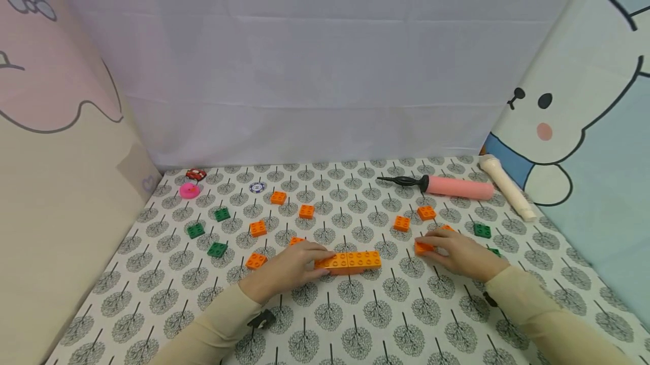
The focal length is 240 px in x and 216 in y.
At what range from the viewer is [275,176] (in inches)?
27.66

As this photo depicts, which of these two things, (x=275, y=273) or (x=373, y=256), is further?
(x=373, y=256)

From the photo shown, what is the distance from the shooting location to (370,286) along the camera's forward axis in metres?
0.47

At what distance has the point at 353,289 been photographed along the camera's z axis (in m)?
0.47

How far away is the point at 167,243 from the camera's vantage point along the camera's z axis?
0.55 m

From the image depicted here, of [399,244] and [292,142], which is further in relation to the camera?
[292,142]

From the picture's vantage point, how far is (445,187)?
2.015 ft

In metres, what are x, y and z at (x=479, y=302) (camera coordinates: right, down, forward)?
(0.282, 0.246, 0.447)

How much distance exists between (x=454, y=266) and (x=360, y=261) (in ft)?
0.55

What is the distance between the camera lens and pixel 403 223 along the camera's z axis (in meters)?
0.55

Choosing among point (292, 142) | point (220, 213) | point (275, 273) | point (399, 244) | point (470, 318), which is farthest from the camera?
point (292, 142)

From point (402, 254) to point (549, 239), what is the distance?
0.33 m

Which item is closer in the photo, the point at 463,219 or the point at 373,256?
the point at 373,256

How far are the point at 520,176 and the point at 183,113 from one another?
0.88m

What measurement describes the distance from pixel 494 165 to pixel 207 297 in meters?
0.77

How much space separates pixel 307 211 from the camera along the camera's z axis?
58.7 cm

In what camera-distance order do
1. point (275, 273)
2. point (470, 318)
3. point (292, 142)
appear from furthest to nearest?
point (292, 142), point (470, 318), point (275, 273)

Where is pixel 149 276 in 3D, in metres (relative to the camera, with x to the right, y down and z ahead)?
(-0.359, 0.213, 0.492)

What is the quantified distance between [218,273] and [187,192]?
0.892ft

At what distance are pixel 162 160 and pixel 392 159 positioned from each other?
67.4 cm

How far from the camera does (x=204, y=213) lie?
60.6 cm

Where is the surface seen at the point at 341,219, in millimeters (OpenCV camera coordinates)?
(35, 101, 588)

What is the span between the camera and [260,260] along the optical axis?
0.49 meters
